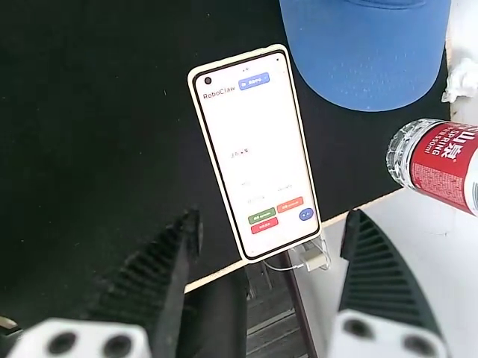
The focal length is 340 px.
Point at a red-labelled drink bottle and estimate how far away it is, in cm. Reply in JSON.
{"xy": [441, 160], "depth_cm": 25.3}
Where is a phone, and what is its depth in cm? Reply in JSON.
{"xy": [254, 149], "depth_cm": 26.3}
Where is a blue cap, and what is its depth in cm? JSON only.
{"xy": [366, 44], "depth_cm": 23.7}
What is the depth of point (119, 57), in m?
0.22
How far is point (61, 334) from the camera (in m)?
0.07
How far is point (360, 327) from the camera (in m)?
0.08
